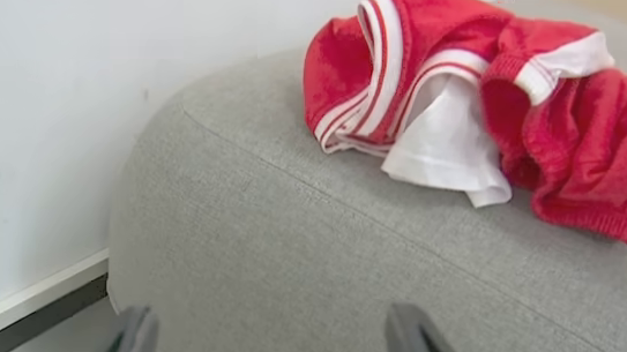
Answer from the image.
The spot at pixel 605,323 lies at roughly 33 centimeters from the camera.
From the lens, the spot at pixel 419,254 is about 36 centimeters away.
Between the spot at pixel 218,144 and the spot at pixel 450,74, the one that comes first in depth is the spot at pixel 450,74.
From where the picture was taken, the spot at pixel 191,249 is about 43 centimeters away.
The distance between the camera and the spot at pixel 478,77 comes out to 36 centimeters.
